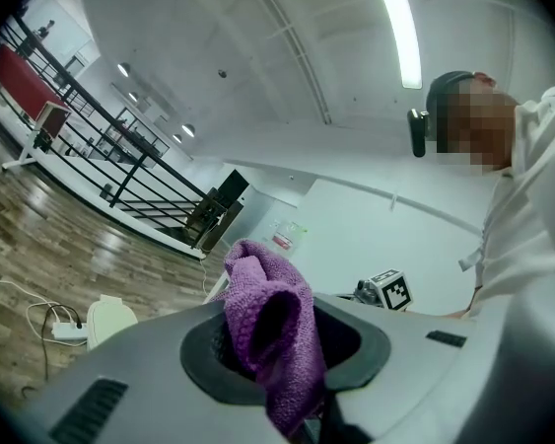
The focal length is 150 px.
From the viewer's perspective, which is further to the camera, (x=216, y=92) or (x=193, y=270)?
(x=216, y=92)

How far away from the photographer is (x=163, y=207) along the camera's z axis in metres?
2.889

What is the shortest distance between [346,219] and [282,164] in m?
1.491

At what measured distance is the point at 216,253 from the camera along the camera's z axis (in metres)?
3.467

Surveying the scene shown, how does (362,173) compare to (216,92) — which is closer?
(362,173)

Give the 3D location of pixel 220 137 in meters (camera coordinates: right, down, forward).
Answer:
(-2.016, -2.962, 4.676)

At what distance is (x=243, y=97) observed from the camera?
2891mm

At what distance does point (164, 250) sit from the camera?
1.820 meters

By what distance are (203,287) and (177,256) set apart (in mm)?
682

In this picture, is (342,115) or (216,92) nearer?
(342,115)

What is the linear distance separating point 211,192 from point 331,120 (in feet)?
9.920

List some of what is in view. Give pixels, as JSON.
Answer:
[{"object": "cloth", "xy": [272, 330]}]

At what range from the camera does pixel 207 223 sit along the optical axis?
245.8cm

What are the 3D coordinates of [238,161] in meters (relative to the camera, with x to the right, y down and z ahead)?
(-0.969, -1.487, 3.461)

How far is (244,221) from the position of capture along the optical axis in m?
5.065

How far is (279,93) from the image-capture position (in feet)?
8.003

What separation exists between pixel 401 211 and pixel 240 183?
15.603ft

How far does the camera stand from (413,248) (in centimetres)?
99.0
